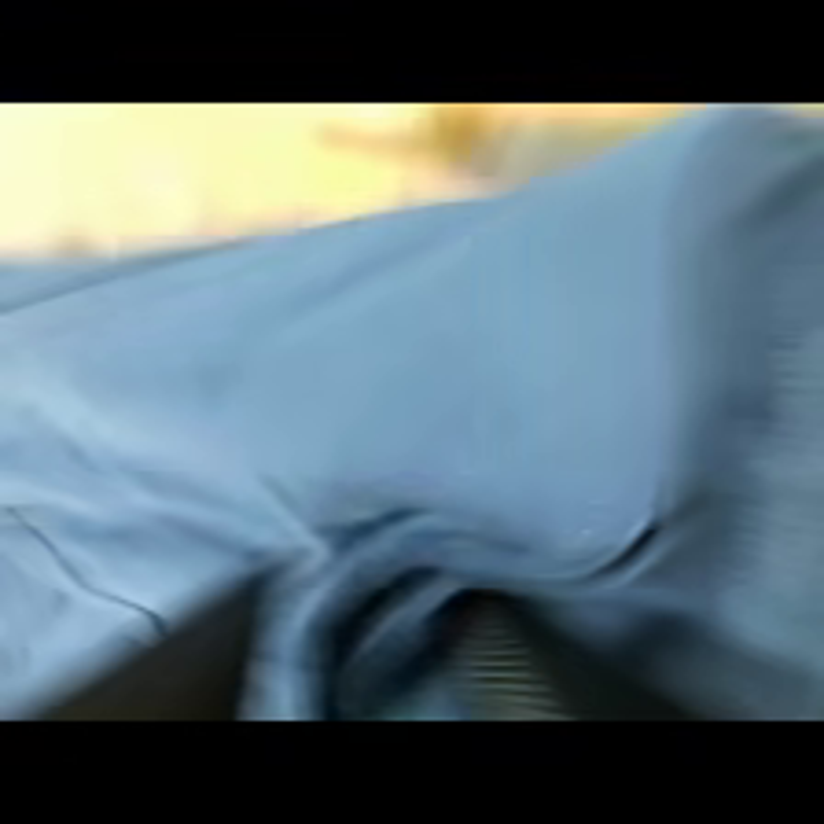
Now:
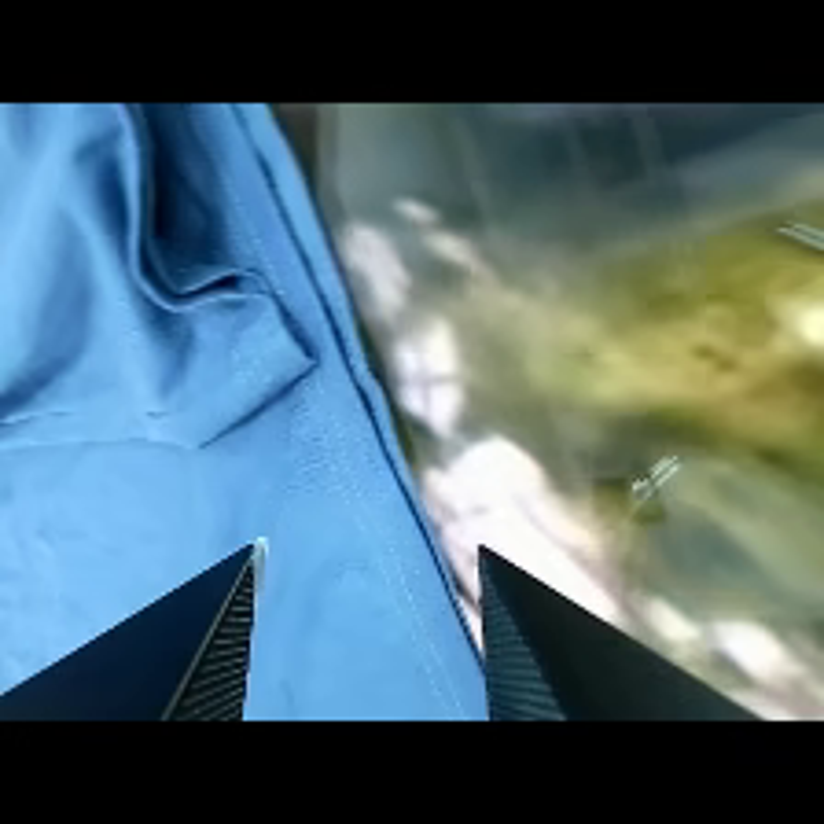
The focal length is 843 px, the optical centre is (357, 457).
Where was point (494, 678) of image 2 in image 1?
on the gripper
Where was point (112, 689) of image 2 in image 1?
on the gripper
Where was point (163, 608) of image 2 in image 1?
on the gripper
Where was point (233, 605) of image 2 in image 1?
on the gripper
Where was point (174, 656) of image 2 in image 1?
on the gripper
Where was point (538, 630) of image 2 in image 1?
on the gripper
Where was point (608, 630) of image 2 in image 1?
on the gripper
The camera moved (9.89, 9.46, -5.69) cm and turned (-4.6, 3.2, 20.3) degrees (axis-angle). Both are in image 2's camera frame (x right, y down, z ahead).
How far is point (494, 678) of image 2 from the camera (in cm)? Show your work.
In image 1: it moves with the camera, so can't triangulate
Depth by eye ≈ 17.9 cm
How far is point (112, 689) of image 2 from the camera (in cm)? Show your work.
In image 1: it moves with the camera, so can't triangulate
Depth by eye ≈ 12.7 cm
